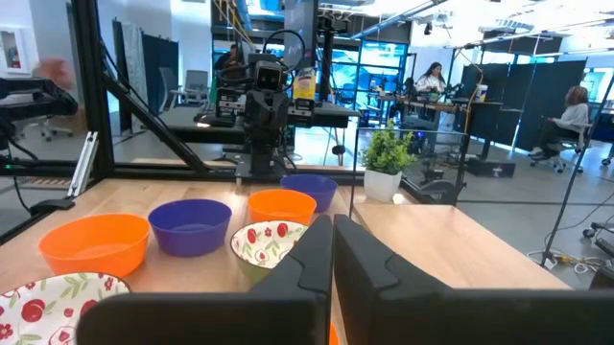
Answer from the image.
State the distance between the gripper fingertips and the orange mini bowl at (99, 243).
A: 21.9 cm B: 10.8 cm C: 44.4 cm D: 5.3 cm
C
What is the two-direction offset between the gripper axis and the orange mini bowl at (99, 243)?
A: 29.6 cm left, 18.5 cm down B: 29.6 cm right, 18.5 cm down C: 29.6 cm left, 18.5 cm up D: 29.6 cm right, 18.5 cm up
A
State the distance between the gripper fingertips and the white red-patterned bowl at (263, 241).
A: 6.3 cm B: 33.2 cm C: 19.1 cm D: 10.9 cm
B
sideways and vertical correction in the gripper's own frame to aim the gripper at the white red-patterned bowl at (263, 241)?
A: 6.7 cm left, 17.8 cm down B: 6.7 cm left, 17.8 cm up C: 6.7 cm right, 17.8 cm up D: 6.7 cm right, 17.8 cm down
A
